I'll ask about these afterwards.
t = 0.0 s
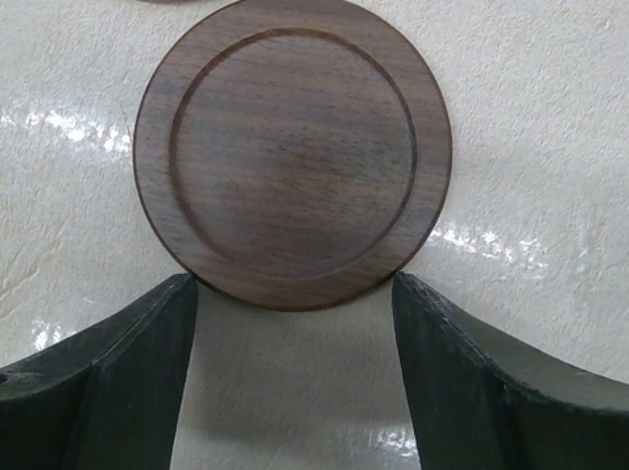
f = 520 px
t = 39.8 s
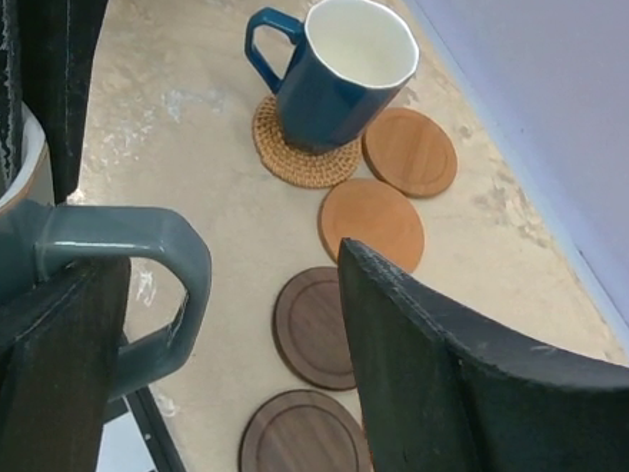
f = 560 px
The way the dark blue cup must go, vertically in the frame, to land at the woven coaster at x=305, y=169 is down.
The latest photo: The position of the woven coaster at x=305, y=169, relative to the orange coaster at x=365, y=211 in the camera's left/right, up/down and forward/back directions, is 4.9 centimeters left, 3.4 centimeters up and 0.5 centimeters forward.
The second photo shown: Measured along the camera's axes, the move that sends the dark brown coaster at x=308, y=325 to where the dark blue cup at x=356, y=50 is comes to 3.9 centimeters right, 20.3 centimeters up and 1.8 centimeters forward.
